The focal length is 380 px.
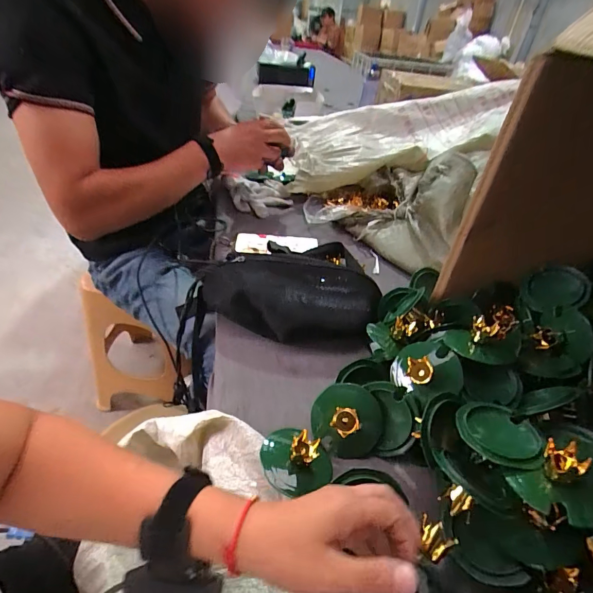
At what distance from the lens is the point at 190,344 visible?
2.415 ft

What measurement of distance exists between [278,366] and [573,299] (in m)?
0.387

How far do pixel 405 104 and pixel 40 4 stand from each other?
101.2 cm

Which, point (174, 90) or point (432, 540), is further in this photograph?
point (174, 90)

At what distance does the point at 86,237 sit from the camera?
24.58 inches

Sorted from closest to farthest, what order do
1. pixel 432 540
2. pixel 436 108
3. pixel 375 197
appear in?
pixel 432 540, pixel 375 197, pixel 436 108

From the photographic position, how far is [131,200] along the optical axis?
62.5 cm

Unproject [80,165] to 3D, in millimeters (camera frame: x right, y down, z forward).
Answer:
(-330, -200, 581)

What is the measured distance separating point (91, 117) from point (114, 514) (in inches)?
21.82

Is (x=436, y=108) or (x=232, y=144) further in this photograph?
(x=436, y=108)

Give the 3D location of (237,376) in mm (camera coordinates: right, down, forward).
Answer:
(-77, 104, 494)

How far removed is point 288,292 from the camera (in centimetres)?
54.7

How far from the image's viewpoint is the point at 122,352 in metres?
1.454

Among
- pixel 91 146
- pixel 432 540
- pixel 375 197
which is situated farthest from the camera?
pixel 375 197

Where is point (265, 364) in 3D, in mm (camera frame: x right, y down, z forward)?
(-41, 91, 507)

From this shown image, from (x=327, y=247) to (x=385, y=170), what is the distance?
0.377 m

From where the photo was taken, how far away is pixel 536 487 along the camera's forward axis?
309mm

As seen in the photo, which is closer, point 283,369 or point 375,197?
point 283,369

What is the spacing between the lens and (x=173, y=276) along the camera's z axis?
2.531 ft

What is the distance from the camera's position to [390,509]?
273 millimetres

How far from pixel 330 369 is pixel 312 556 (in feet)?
0.893

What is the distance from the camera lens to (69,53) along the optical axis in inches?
22.69

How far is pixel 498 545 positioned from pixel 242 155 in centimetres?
70.1
